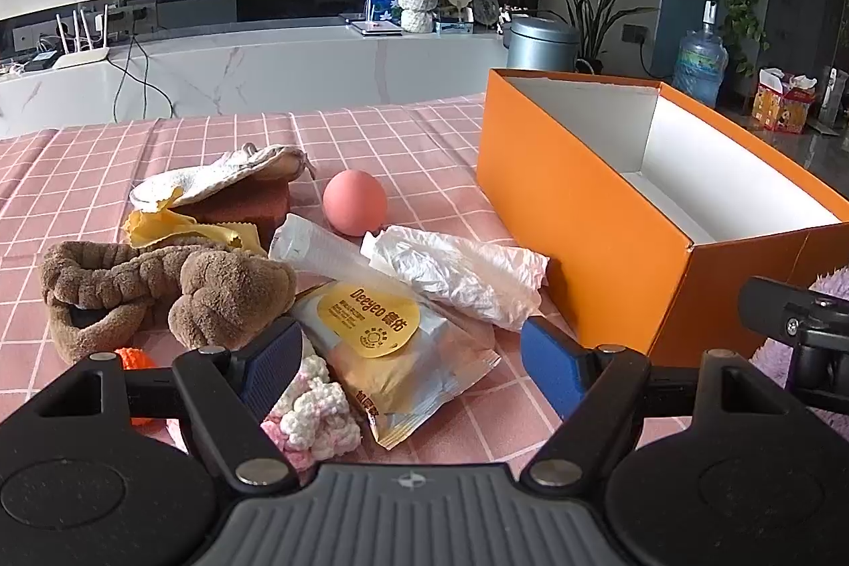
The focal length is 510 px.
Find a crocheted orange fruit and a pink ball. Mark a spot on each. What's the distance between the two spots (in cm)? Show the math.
Crocheted orange fruit: pixel (131, 354), depth ≈ 23.6 cm
Pink ball: pixel (354, 199), depth ≈ 39.5 cm
Offset across the image ≈ 13.7 cm
Depth offset = 39.5 - 23.6 = 15.9 cm
Total distance = √(offset across the image² + depth offset²) = √(13.7² + 15.9²) = 21.0 cm
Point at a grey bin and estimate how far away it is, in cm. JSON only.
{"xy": [540, 45], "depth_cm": 155.0}
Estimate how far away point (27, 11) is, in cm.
128.0
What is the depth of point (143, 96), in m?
1.389
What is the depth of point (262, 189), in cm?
40.7
